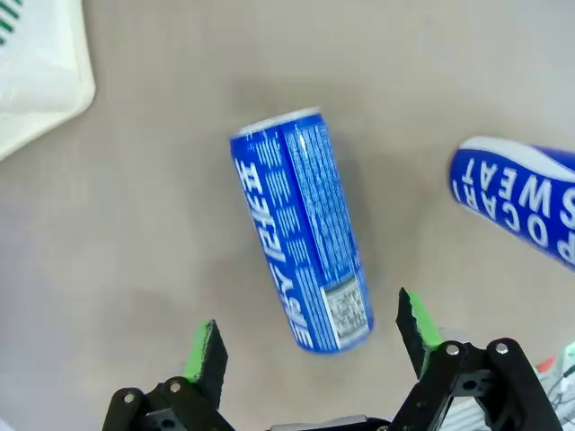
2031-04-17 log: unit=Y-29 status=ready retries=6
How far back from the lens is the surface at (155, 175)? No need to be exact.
Roughly 198 millimetres
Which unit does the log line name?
The log line names unit Y-29.
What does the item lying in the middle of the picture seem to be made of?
It seems to be made of metal.
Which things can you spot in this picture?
Two blue drink containers, a white tray-like object, black gripper fingers with green pads
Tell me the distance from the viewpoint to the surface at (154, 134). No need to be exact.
Roughly 191 millimetres
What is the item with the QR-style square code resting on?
A plain beige surface
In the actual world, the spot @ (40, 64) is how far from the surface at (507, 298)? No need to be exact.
Roughly 382 millimetres
